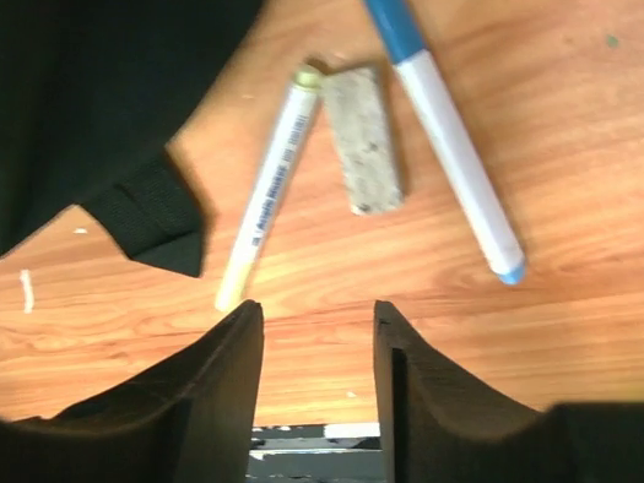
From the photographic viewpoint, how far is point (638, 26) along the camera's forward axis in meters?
0.16

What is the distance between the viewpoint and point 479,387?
84mm

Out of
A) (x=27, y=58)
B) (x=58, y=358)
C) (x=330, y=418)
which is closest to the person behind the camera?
(x=27, y=58)

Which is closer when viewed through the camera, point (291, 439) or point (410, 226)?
point (410, 226)

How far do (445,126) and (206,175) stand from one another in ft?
0.36

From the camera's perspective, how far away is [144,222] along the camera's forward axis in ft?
0.83

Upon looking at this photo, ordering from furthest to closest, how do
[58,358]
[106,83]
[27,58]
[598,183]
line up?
[58,358]
[598,183]
[106,83]
[27,58]

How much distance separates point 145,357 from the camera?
1.010ft

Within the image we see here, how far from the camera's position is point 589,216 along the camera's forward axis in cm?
18.9

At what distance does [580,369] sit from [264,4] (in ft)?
0.63

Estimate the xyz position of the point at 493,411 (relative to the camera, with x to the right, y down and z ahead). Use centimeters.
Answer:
(2.4, 2.3, 7.1)

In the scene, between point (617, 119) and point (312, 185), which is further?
point (312, 185)

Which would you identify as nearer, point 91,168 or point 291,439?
point 91,168

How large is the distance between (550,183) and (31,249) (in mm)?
270

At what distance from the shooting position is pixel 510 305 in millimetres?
216

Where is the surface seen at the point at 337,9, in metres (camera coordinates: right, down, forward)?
(0.006, -0.082, 0.186)

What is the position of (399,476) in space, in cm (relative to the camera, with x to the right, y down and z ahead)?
(1.3, 4.0, 8.8)

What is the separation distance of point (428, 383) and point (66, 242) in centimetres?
25.4

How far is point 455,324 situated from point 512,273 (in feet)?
0.13

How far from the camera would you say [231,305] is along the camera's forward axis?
0.866 feet

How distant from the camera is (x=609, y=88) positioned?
16.9 cm

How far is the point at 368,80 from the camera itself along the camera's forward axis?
18.4cm

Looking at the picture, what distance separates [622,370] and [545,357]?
30mm
